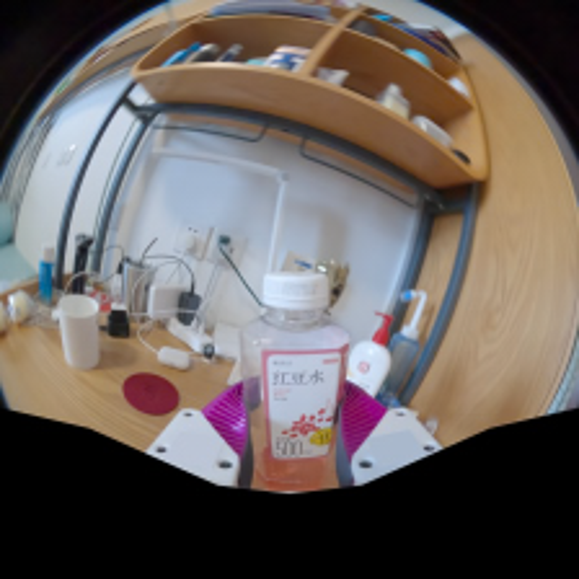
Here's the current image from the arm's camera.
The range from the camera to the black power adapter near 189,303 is 42.9 cm.
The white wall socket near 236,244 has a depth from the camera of 51.7 cm.
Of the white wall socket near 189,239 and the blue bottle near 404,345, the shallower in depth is the blue bottle.
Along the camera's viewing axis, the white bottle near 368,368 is 33.9 cm out.
